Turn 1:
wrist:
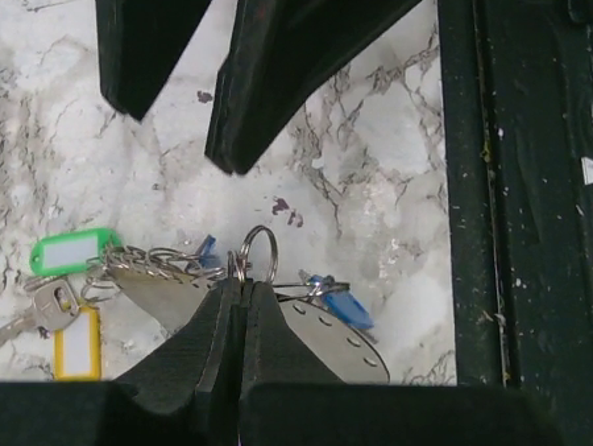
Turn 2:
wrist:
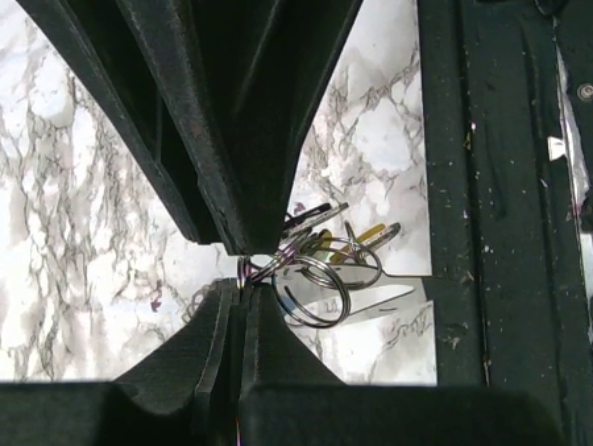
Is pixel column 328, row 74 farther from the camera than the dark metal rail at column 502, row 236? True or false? false
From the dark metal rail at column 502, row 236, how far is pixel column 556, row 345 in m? The distance is about 0.076 meters.
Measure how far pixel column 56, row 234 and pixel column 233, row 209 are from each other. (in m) About 0.372 meters, straight-line.
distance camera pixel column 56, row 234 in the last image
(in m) It's about 0.436 meters away.
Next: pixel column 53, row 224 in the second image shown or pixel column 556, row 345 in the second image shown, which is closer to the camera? Pixel column 556, row 345 in the second image shown is nearer the lens.
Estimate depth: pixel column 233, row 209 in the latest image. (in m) It's 0.118 meters away.
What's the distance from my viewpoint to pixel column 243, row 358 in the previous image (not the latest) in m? The depth is 0.094 meters.
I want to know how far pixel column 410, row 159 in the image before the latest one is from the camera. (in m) Maybe 0.296 meters.
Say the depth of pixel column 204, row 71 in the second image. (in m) Maybe 0.102 meters.
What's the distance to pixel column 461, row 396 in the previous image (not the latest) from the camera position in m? Roughly 0.035 meters from the viewpoint.
